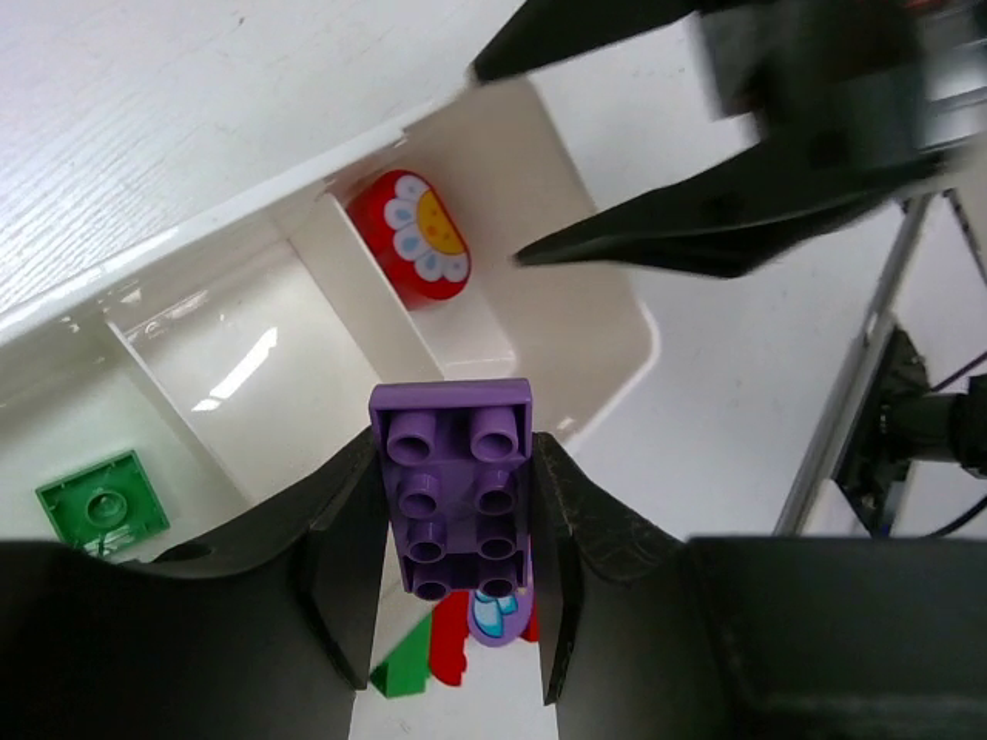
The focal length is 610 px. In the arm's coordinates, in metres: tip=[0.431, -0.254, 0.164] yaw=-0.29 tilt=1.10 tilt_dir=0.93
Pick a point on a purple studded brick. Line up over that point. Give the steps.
Purple studded brick: pixel (454, 440)
Going straight down, the gripper lands at: (460, 443)
Error right in the picture: about -0.011 m
Error up in the picture: about 0.001 m
Picture right, in the arm's axes = (cos(yaw), sin(yaw)) = (cos(-0.29), sin(-0.29)) = (0.958, -0.286)
Picture up, in the arm's axes = (-sin(yaw), cos(yaw)) = (0.286, 0.958)
Move = error right * picture right + error up * picture up = -0.011 * (0.958, -0.286) + 0.001 * (0.286, 0.958) = (-0.010, 0.004) m
Target = tip + move = (0.431, -0.254) + (-0.010, 0.004) = (0.421, -0.250) m
Length of the move = sqrt((-0.010)^2 + 0.004^2) = 0.011 m
Lined up before moving (within 0.02 m)? 0.011 < 0.02, so yes
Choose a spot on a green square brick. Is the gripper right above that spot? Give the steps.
Green square brick: pixel (104, 509)
Going straight down, the gripper lands at: (460, 443)
Error right in the picture: about -0.072 m
Error up in the picture: about -0.024 m
Picture right, in the arm's axes = (cos(yaw), sin(yaw)) = (cos(-0.29), sin(-0.29)) = (0.958, -0.286)
Picture up, in the arm's axes = (-sin(yaw), cos(yaw)) = (0.286, 0.958)
Move = error right * picture right + error up * picture up = -0.072 * (0.958, -0.286) + (-0.024) * (0.286, 0.958) = (-0.076, -0.002) m
Target = tip + move = (0.431, -0.254) + (-0.076, -0.002) = (0.355, -0.256) m
Length of the move = sqrt((-0.076)^2 + (-0.002)^2) = 0.076 m
Lined up (within 0.02 m)? 0.076 >= 0.02, so no
